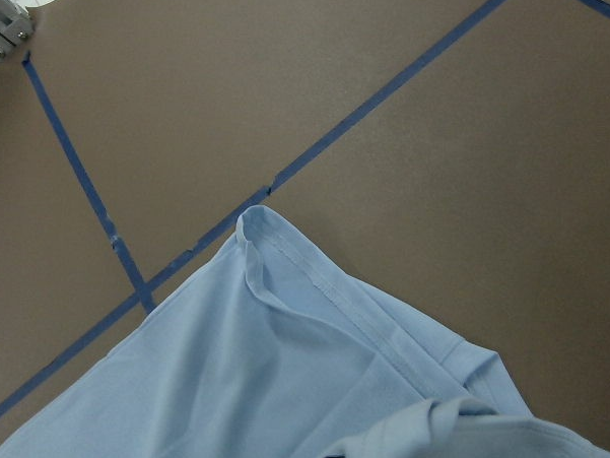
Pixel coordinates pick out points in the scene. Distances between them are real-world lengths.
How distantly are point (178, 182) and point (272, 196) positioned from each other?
0.092 meters

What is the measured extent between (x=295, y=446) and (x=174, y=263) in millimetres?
166

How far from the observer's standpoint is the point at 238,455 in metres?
0.301

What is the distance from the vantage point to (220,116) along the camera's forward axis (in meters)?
0.412

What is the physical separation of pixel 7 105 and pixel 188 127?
0.828 feet

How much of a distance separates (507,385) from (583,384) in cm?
3.9

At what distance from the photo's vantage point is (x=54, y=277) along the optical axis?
0.408 meters

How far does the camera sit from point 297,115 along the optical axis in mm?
384

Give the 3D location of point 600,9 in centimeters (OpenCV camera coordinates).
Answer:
(21.0, -15.6, 32.8)

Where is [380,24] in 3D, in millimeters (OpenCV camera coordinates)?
(62, -169, 389)

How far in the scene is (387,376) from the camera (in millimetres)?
288

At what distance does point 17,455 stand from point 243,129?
30.6cm

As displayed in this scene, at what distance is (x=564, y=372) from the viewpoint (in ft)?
0.844

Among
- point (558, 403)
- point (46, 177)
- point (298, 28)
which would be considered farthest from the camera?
point (46, 177)

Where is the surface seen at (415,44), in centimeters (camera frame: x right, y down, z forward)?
(8.8, -14.6, 37.0)

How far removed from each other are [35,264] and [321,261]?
0.268 m

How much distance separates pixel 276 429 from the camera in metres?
0.298

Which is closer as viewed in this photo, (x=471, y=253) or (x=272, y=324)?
(x=471, y=253)

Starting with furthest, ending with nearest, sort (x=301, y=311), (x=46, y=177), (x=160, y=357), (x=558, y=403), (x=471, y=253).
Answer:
1. (x=46, y=177)
2. (x=160, y=357)
3. (x=301, y=311)
4. (x=471, y=253)
5. (x=558, y=403)

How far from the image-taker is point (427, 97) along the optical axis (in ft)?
1.146

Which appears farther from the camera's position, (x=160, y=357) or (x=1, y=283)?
(x=1, y=283)

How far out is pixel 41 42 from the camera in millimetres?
544
